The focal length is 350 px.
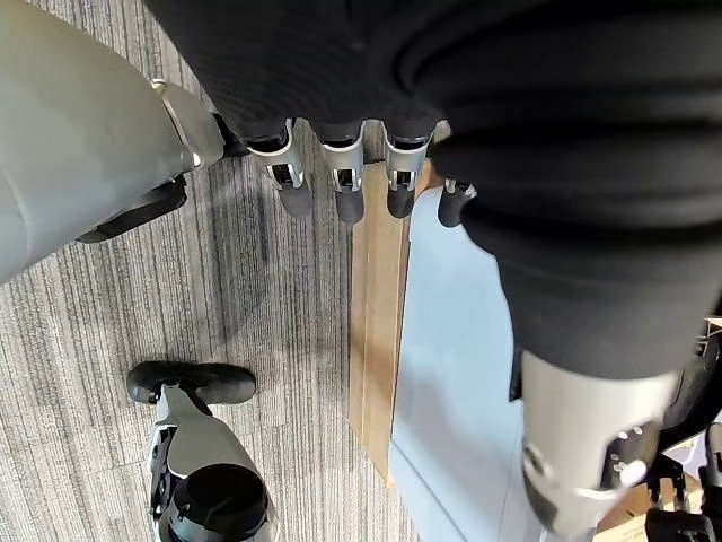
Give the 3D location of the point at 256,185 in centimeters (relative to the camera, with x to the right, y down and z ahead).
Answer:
(-18.0, -16.9, 56.4)

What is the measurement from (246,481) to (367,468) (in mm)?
529

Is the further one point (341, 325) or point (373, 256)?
point (341, 325)

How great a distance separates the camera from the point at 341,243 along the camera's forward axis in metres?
0.632

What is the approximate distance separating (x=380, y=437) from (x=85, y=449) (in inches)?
19.12

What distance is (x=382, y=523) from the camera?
0.829 meters

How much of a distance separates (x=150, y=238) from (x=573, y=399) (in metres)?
0.607

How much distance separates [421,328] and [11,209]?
36.7cm

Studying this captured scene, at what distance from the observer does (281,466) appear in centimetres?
68.9

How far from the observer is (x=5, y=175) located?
115mm

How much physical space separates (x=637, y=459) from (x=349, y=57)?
93 millimetres

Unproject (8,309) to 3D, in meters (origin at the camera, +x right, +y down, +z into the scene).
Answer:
(-0.517, 0.027, 0.503)

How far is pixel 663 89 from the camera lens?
0.040 metres

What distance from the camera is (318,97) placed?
74 millimetres

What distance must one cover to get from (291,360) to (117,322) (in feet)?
0.912

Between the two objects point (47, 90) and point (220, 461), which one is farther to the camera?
point (220, 461)

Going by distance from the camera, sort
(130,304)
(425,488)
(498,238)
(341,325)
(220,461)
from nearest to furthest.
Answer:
1. (498,238)
2. (220,461)
3. (425,488)
4. (130,304)
5. (341,325)

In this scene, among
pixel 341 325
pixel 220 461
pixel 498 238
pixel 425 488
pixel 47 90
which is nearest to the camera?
pixel 498 238

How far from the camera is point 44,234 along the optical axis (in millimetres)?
137

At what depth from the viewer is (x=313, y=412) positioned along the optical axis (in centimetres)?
68.8

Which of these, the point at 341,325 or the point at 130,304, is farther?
the point at 341,325

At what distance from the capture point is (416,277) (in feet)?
1.428

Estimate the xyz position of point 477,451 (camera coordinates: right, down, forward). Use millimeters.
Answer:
(98, 143, 318)
